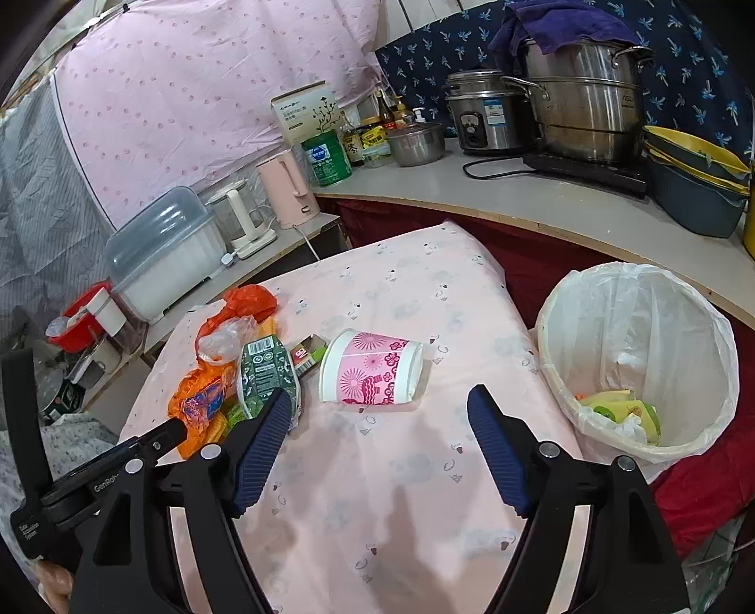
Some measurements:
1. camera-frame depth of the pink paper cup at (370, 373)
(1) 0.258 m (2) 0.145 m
1
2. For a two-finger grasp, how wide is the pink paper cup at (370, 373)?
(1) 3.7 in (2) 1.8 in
1
